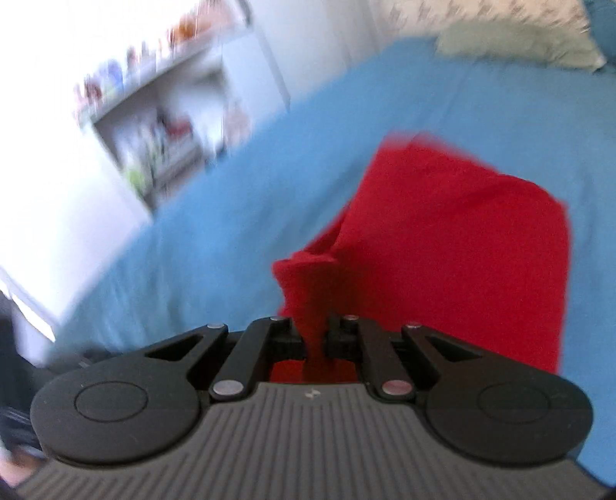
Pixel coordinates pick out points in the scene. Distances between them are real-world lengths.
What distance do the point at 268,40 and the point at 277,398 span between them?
1025 millimetres

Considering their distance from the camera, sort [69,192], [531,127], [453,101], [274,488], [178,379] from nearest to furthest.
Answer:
[274,488], [178,379], [531,127], [453,101], [69,192]

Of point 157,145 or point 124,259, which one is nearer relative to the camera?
point 124,259

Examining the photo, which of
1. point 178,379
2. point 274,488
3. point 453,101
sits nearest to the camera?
point 274,488

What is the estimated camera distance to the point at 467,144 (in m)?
0.41

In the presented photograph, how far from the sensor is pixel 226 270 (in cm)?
36.6

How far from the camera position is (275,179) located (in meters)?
0.48

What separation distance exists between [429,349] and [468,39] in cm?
108.9

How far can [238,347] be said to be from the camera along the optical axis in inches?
2.97

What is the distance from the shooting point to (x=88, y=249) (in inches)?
37.80

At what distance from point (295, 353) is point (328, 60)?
1.23 meters

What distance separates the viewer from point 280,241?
14.68 inches

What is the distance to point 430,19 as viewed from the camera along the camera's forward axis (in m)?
0.94

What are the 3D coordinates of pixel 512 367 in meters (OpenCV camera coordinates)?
(0.052, 0.032, 0.056)

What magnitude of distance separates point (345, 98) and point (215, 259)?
0.54 m

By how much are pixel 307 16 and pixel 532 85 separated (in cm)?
85.8

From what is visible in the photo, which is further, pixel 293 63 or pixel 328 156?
pixel 293 63

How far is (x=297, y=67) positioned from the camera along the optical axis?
902mm

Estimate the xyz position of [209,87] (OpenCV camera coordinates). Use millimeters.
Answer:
(-410, -618, 963)

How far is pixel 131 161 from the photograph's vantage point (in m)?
0.89

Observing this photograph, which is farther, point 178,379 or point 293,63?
point 293,63

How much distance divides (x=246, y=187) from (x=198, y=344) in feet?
1.45

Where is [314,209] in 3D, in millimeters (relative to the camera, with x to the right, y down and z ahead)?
(2, -48, 399)
